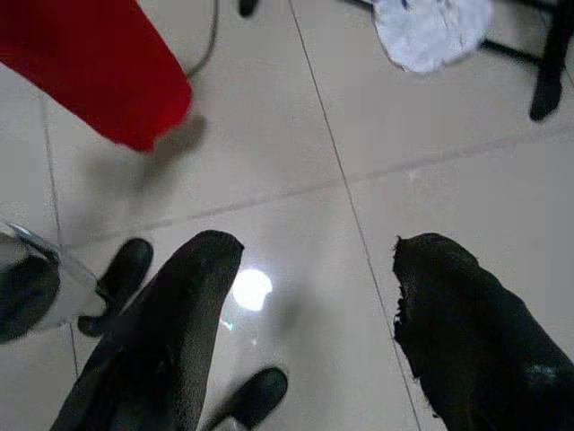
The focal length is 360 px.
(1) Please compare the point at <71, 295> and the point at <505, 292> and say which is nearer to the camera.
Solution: The point at <505, 292>
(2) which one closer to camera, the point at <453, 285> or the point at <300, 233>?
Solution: The point at <453, 285>
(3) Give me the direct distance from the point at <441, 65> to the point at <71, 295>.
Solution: Around 834mm
